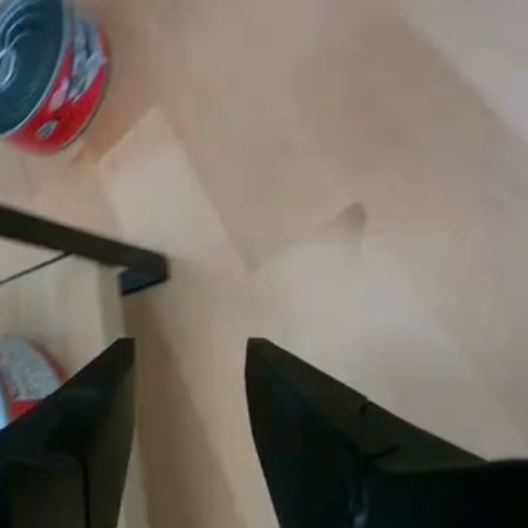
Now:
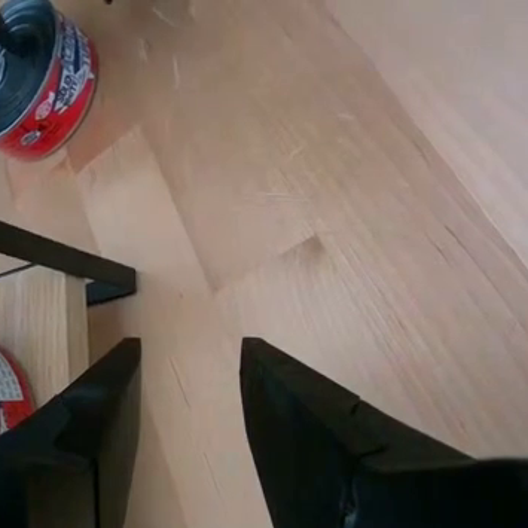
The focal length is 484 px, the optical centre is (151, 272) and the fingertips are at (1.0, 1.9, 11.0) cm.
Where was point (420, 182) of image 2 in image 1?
[474, 137]
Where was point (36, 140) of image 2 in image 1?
[52, 132]
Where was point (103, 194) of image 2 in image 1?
[126, 180]
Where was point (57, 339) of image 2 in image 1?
[92, 332]
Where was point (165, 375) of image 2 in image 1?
[205, 361]
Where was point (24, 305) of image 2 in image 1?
[55, 300]
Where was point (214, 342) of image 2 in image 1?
[254, 327]
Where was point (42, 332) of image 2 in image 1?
[76, 325]
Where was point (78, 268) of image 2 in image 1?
[109, 256]
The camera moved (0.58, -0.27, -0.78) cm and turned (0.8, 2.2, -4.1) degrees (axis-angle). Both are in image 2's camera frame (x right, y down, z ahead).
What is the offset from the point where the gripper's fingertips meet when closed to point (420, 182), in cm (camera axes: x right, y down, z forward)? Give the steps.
In image 1: (474, 137)
Lens distortion: small
With the camera's turn undone = (474, 137) rotated by (-0.8, -2.2, 4.1) degrees = (455, 170)
Shift in x = 455 − 420 = 35 px
Pixels from centre = 455 − 151 = 304 px
Depth = (focal length × move right − pixels from centre × move ahead) / shift = (484 × 0.58 − 304 × (-0.78)) / 35 = (280.72 − (-237.12)) / 35 = 517.84 / 35 = 14.8 cm
Right of the camera = (x − centre x) × depth / focal length = (420 − 151) × 14.8 / 484 = 8.2 cm
Down from the camera = (y − centre y) × depth / focal length = (182 − 272) × 14.8 / 484 = -2.8 cm
Offset = (right, down, depth) − fingertips = (8.2, -2.8, 14.8) − (1.0, 1.9, 11.0) = (7.2, -4.7, 3.8) cm
Would the fingertips close on that exact spot? no
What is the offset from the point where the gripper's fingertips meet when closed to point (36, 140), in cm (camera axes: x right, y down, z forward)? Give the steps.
In image 1: (52, 132)
Lens distortion: small
With the camera's turn undone = (52, 132) rotated by (-0.8, -2.2, 4.1) degrees = (43, 131)
Shift in y = 131 − 140 = -9 px, too small to triangulate
Estimated depth ≈ 25.4 cm
Right of the camera = (x − centre x) × depth / focal length = (36 − 151) × 25.4 / 484 = -6.0 cm
Down from the camera = (y − centre y) × depth / focal length = (140 − 272) × 25.4 / 484 = -6.9 cm
Offset = (right, down, depth) − fingertips = (-6.0, -6.9, 25.4) − (1.0, 1.9, 11.0) = (-7.0, -8.8, 14.4) cm
Would the fingertips close on that exact spot? no
